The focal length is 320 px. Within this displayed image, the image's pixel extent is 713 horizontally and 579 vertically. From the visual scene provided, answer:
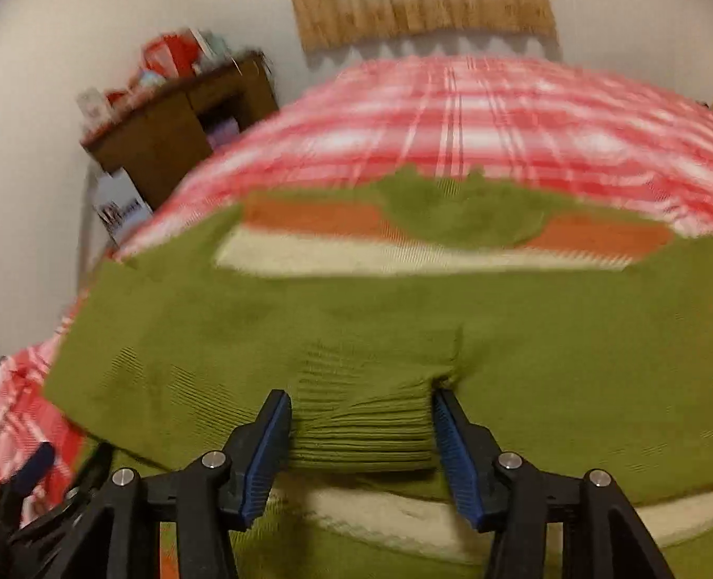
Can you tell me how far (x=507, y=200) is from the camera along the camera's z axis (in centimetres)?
21.4

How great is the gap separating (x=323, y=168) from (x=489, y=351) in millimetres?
252

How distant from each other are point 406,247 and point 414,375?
3.87 inches

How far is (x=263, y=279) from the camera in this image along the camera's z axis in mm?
198

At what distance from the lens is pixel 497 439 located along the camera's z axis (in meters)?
0.11

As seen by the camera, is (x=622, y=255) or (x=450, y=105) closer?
(x=622, y=255)

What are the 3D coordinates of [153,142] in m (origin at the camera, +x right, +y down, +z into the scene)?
(-0.919, -0.686, 1.144)

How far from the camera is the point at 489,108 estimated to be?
39.8 centimetres

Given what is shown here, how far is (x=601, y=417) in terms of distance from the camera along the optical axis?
0.333 feet

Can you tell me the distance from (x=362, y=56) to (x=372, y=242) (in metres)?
2.06

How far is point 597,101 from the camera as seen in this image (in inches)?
16.25

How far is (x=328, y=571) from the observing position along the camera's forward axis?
8.5cm

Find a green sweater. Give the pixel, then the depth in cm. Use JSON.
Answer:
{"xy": [565, 345], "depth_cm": 13.1}

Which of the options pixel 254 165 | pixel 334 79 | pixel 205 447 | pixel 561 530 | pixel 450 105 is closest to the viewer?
pixel 561 530

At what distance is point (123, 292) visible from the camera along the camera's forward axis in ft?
0.66

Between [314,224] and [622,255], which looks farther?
[314,224]

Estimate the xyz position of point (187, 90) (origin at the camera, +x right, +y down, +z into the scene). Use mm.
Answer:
(-849, -1027, 1243)

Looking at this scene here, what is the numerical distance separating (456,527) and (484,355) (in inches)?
3.06
